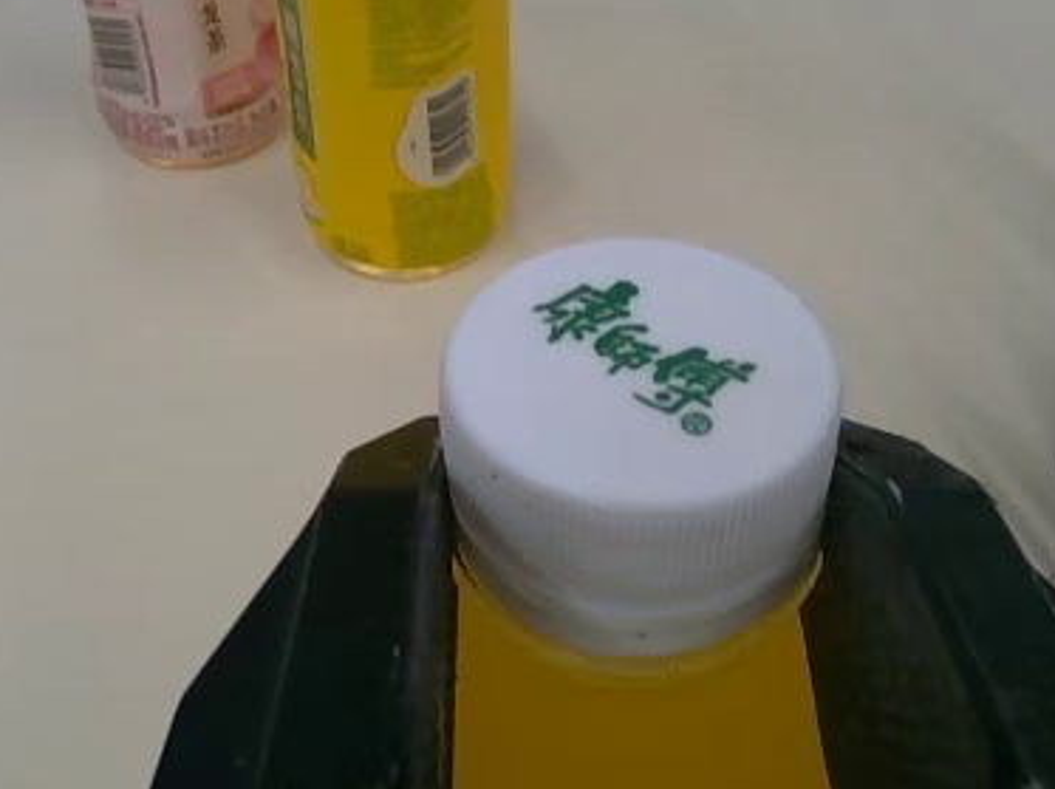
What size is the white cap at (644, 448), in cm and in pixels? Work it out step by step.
Actual size ≈ 2.8 cm
Endpoints: (442, 448), (832, 448)
Size in pixels = 832 - 442 = 390 px
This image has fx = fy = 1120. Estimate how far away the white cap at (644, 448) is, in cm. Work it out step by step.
Distance = focal length · actual size / size in pixels = 1120 · 2.8 / 390 = 8.0 cm
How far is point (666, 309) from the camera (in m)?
0.089
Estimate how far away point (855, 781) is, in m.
0.081
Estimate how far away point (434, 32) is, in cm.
27.2
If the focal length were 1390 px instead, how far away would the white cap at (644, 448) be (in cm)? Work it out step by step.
Distance = focal length · actual size / size in pixels = 1390 · 2.8 / 390 = 10.0 cm
